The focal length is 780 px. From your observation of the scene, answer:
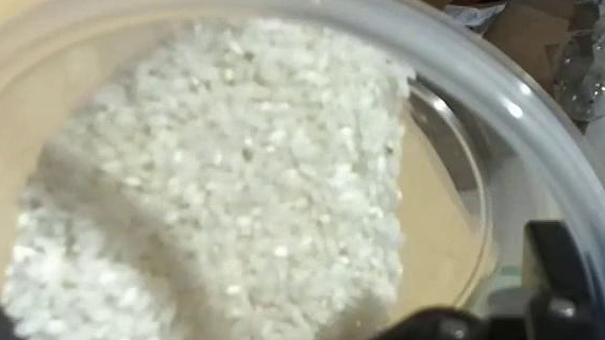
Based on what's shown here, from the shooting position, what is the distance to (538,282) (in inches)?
5.51

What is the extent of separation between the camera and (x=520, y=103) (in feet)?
0.46

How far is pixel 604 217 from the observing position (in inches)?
5.47

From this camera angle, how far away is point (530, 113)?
0.14 meters

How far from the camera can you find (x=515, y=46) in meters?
1.72

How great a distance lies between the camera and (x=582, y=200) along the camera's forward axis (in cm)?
14.0

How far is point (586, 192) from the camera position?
139 millimetres

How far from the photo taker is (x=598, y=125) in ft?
5.57
